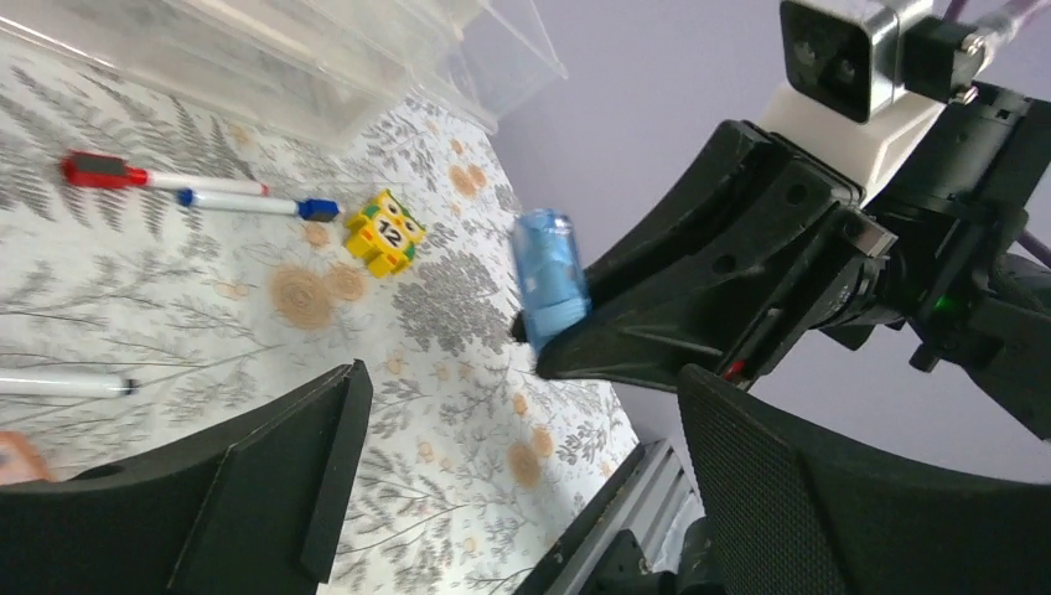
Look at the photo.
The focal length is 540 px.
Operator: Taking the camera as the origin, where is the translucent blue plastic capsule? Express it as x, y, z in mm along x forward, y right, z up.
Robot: (185, 9, 5)
